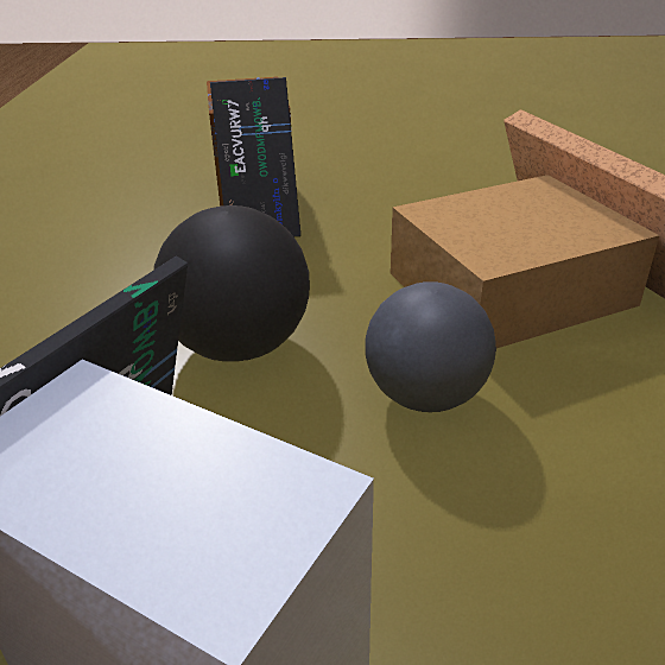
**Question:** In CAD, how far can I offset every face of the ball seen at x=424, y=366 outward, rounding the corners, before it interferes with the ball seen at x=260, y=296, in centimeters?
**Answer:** about 3.4 centimetres

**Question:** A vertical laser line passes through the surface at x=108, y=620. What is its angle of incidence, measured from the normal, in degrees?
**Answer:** about 90°

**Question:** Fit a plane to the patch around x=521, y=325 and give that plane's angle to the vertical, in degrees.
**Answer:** about 0°

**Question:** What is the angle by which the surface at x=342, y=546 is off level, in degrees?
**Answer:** about 90°

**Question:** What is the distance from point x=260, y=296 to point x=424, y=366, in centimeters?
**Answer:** about 7.8 centimetres

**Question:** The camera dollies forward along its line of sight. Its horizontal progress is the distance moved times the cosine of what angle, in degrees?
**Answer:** about 35°

